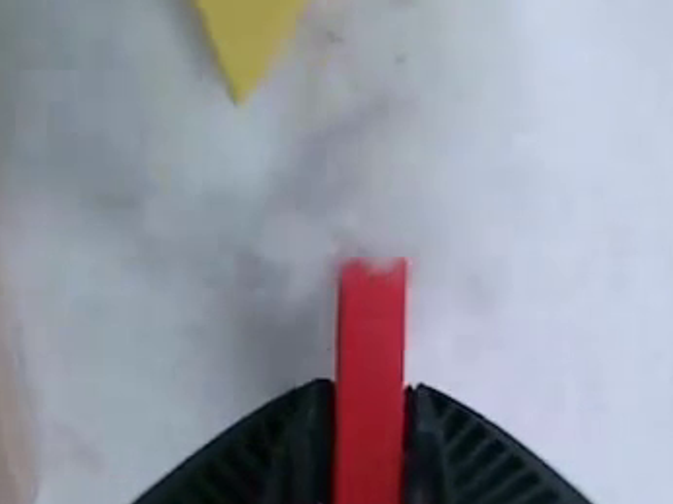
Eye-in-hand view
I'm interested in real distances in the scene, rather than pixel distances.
Prompt: Next, the distance between pixel [152, 316] and pixel [0, 6].
Response: 5.1 cm

Prompt: Estimate the camera's range to pixel [117, 485].
Response: 17.0 cm

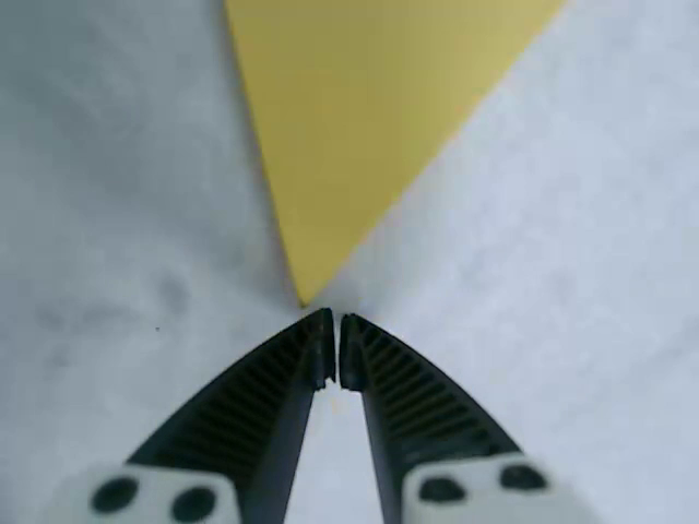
Prompt: Next, the distance between pixel [74, 288] and pixel [512, 178].
Response: 11.9 cm

Prompt: Estimate the camera's range to pixel [18, 189].
Response: 12.0 cm

